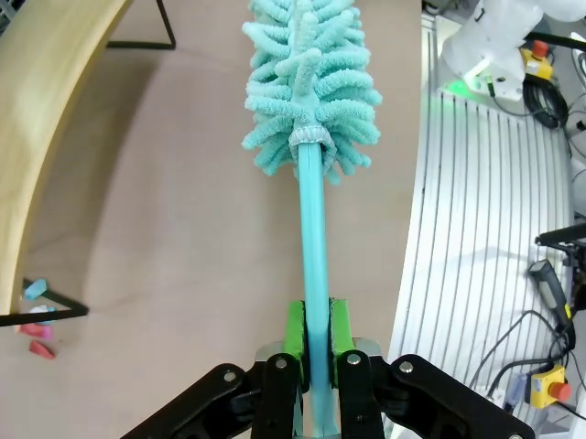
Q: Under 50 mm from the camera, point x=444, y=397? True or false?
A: false
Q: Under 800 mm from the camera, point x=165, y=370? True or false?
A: true
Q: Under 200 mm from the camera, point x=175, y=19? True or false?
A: false
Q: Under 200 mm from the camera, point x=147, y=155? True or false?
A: false
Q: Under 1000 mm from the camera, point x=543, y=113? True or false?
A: true
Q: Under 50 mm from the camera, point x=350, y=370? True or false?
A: false
